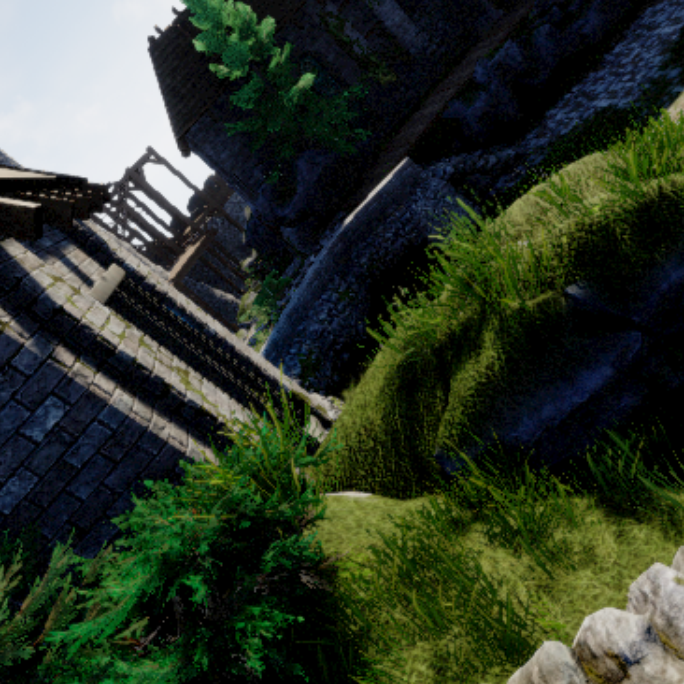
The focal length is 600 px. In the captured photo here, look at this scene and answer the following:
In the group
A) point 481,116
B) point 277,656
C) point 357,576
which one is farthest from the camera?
point 481,116

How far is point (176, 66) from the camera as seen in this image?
2364 cm

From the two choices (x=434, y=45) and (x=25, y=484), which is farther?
(x=434, y=45)

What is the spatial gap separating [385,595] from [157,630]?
4.51ft

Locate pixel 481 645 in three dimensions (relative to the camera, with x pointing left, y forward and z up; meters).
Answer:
(-0.77, 3.32, -1.63)

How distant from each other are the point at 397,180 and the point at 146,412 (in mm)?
13351

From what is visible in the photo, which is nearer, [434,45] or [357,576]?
[357,576]

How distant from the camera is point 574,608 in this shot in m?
3.43

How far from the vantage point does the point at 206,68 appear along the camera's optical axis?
23.4 metres

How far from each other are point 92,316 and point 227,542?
2.90 m

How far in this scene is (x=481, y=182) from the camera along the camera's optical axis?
690 inches

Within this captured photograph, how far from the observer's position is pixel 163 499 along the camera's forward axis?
4.34 m

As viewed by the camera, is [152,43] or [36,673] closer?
[36,673]

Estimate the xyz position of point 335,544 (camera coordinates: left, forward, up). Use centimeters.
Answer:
(3, 448, -146)

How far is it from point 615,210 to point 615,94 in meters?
13.2

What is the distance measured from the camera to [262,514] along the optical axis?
3556 millimetres

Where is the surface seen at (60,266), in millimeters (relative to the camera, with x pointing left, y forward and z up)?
(3204, 7019, 900)

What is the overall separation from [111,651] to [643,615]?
3.09m

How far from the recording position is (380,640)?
346cm

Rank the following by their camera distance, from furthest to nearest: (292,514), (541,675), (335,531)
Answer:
(335,531) > (292,514) > (541,675)

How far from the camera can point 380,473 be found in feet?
19.4

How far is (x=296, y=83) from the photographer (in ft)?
72.7

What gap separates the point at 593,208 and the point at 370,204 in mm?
12960
